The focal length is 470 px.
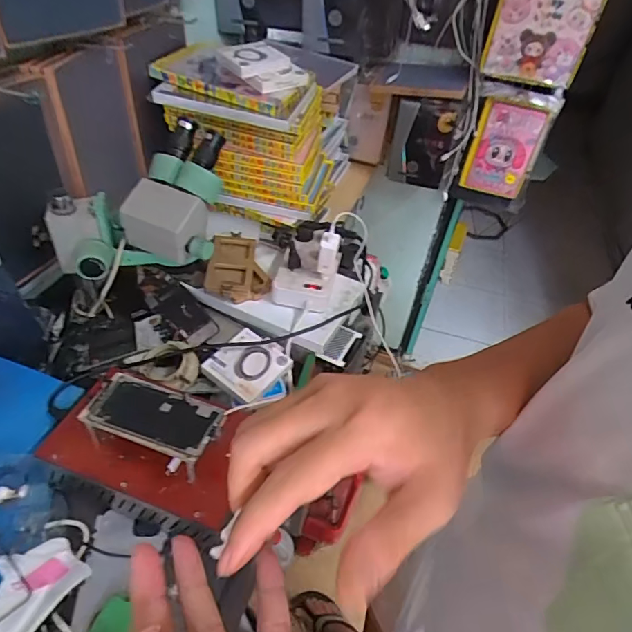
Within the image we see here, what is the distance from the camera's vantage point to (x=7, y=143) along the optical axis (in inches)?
26.75

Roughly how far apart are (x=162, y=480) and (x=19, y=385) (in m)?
0.249

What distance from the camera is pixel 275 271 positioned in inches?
34.48

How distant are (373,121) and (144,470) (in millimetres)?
1072

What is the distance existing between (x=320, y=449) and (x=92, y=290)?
71.1 centimetres

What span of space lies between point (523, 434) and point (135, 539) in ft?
1.664

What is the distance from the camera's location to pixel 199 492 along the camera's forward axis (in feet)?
1.898

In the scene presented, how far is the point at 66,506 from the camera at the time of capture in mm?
621

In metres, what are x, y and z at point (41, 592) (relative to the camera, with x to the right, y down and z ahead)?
(-0.301, 0.302, 0.520)

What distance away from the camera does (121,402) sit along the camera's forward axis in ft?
1.951

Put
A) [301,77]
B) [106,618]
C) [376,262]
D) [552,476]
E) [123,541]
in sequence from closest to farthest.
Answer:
[552,476]
[106,618]
[123,541]
[301,77]
[376,262]

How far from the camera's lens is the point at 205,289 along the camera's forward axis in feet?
2.749

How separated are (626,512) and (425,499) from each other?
0.282ft

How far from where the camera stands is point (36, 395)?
673 millimetres

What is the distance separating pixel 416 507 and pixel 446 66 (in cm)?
128.7

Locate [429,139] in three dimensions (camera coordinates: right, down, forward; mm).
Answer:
(286, -447, 1202)

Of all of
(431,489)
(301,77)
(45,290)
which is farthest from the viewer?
(301,77)

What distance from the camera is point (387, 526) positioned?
218mm

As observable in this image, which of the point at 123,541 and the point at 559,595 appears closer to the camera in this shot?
the point at 559,595

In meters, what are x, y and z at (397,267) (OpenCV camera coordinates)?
(0.278, -0.163, 1.613)

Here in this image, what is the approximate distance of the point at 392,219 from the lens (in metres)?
1.395

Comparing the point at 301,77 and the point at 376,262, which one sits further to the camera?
the point at 376,262

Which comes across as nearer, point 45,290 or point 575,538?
point 575,538
